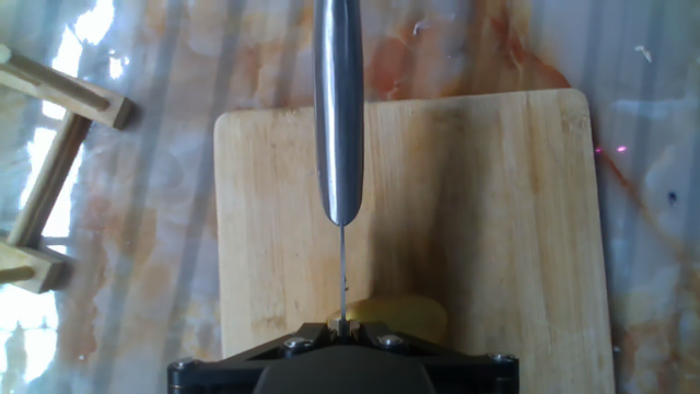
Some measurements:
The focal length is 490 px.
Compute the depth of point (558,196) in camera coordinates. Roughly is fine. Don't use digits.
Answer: Thirty centimetres
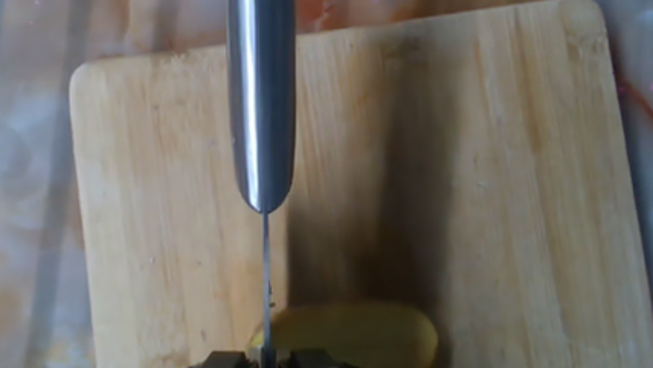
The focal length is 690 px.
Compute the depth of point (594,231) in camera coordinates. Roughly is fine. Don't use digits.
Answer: Thirty centimetres
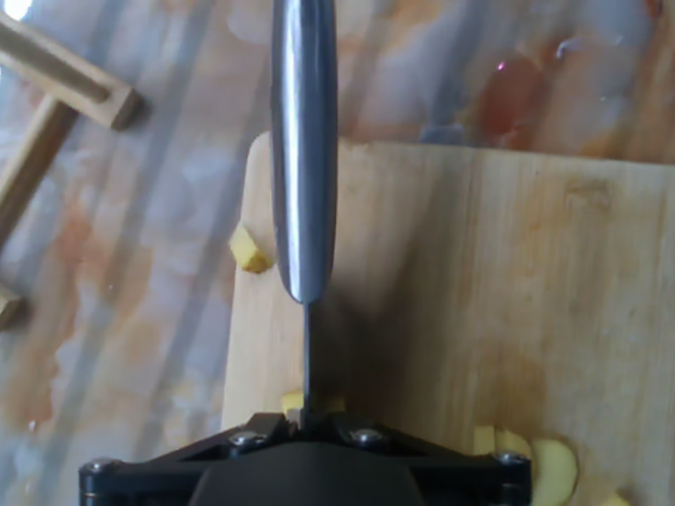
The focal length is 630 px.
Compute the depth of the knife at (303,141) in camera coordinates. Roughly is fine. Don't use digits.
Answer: Fifteen centimetres
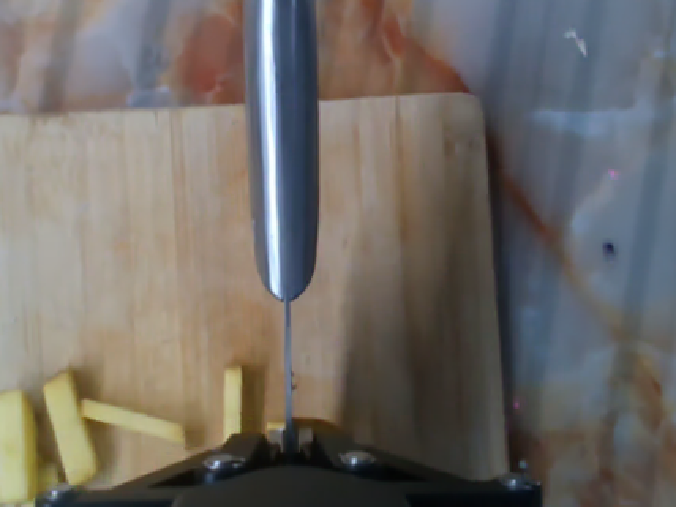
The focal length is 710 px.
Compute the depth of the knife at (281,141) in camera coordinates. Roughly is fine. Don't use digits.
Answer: Fifteen centimetres
